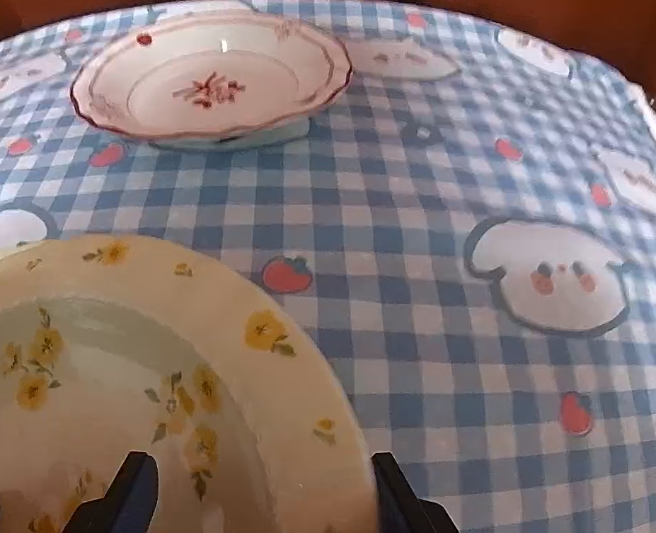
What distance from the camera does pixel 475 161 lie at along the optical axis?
266 millimetres

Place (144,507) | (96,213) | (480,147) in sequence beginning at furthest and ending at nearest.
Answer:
1. (480,147)
2. (96,213)
3. (144,507)

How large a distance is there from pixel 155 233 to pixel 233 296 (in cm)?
10.2

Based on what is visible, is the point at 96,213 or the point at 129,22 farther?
the point at 129,22

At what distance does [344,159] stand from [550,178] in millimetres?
146

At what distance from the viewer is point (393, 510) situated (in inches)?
3.27

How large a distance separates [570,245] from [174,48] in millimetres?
299

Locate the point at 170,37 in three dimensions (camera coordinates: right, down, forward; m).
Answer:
(-0.108, -0.179, 0.284)

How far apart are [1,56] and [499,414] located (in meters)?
0.530

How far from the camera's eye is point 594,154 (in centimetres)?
30.8

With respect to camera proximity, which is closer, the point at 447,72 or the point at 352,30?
the point at 447,72

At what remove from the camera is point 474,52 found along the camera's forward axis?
1.218 ft

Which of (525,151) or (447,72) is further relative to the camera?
(447,72)

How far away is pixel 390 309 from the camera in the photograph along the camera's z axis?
0.193 meters

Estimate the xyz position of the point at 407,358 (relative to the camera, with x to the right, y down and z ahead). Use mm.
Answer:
(34, 38, 180)

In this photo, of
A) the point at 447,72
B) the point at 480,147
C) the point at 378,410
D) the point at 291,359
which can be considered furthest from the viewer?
the point at 447,72

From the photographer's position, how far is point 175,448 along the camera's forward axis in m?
0.116

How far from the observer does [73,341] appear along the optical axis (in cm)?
12.8

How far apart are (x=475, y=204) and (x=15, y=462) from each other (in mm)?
256

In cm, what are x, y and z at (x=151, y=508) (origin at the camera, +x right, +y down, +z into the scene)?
(-4.3, 6.0, 9.0)

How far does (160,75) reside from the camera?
0.277 meters

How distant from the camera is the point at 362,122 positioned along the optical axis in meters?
0.273

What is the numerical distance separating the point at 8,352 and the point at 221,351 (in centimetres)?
8.7
